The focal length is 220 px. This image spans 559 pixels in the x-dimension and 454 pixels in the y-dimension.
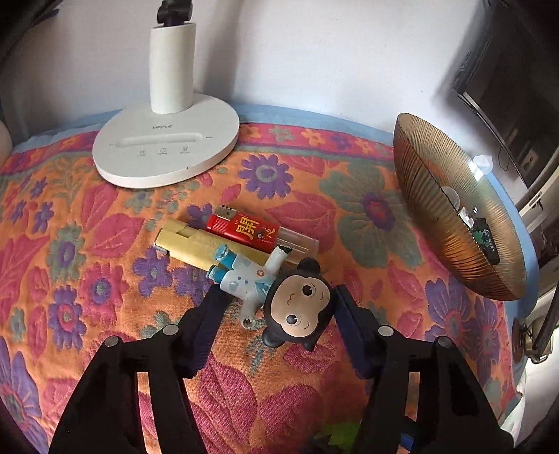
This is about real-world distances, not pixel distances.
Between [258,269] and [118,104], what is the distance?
1.070 feet

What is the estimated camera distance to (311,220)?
16.9 cm

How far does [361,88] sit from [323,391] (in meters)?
0.386

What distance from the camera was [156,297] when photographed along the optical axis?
0.361ft

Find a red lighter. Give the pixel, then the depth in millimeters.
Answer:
[255, 232], 139 millimeters

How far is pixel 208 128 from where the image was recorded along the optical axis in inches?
7.10

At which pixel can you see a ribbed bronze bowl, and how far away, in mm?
(454,224), 115 mm

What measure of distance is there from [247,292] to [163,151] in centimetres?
13.7

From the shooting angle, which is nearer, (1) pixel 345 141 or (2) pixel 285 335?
(2) pixel 285 335

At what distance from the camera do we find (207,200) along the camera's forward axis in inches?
6.06

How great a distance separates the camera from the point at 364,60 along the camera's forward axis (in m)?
0.225

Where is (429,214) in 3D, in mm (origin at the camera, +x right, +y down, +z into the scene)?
(122, -15, 140)

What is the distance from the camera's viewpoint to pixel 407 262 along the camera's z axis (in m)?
0.170

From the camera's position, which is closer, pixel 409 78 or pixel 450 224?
pixel 450 224

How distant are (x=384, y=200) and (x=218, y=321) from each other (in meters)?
0.198

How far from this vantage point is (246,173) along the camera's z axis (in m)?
0.179

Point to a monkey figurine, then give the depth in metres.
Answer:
(280, 297), 0.098 metres

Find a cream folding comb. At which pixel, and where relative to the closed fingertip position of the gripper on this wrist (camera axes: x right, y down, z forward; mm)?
[196,244], offset (-48, -28, -8)

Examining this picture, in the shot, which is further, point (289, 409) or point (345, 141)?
point (345, 141)

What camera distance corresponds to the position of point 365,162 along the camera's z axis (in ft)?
0.767

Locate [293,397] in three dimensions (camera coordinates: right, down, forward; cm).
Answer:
(1.0, 9.5, 9.7)
